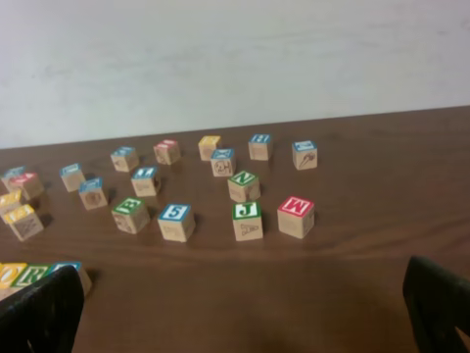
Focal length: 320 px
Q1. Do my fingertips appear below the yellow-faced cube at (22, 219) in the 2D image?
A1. yes

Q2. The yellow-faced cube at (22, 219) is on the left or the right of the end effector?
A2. left

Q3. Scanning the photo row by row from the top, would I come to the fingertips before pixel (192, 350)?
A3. yes

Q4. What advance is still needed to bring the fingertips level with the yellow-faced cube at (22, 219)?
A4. 26.3cm

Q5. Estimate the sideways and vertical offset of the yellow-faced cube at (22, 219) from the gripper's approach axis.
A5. left by 27.0cm and down by 14.3cm

